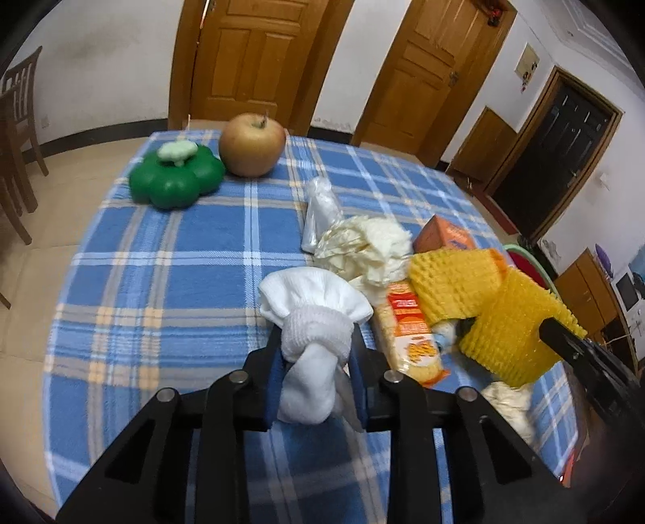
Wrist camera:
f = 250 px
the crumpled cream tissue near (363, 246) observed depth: 5.4 in
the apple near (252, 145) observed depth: 8.1 in
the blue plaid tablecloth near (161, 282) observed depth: 5.6 in
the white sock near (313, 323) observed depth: 3.6 in
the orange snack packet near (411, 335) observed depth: 5.9 in
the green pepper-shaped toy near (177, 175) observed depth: 6.9 in
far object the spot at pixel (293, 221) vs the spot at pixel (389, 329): The spot at pixel (293, 221)
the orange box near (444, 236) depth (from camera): 7.7 in
